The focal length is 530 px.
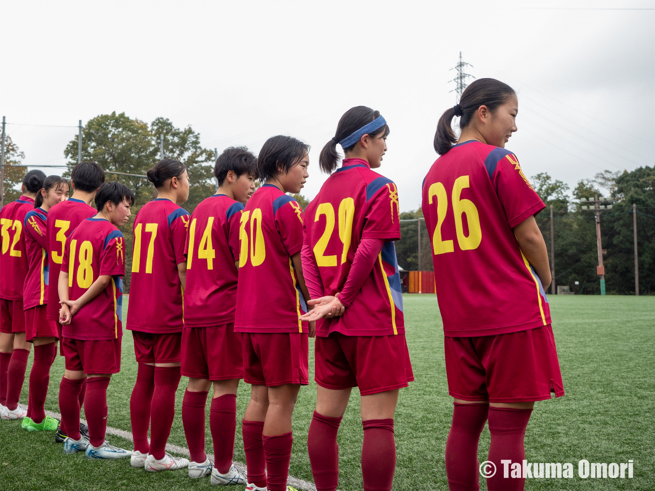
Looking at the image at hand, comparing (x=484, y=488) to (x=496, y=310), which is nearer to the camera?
(x=496, y=310)

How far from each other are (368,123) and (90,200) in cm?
292

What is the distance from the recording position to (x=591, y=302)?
24.9m

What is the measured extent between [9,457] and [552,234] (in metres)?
48.4

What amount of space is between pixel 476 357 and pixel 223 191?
205cm

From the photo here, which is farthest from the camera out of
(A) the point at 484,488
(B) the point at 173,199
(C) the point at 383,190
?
(B) the point at 173,199

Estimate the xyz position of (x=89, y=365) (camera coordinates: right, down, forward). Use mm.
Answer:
(-1727, 868, 3828)

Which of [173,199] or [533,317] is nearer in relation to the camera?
[533,317]

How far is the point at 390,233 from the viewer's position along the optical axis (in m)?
2.43

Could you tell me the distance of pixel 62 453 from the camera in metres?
3.93

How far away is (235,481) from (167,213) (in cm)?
184

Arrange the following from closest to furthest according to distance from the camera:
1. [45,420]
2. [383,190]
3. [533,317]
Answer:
[533,317] → [383,190] → [45,420]

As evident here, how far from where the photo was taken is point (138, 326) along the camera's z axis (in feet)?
12.0

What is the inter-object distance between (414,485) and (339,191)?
1.92 meters

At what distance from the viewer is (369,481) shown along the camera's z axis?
2.35 metres

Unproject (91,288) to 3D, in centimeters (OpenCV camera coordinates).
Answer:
(-173, 31, 387)

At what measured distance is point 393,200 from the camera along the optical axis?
98.5 inches

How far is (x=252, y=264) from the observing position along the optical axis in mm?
2949

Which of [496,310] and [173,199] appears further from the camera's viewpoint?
[173,199]

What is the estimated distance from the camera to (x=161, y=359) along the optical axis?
12.0 feet

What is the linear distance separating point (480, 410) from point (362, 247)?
869mm

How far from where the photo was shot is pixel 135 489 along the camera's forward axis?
10.6 feet

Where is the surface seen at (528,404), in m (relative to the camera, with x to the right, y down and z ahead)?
(0.80, 0.63, 2.11)
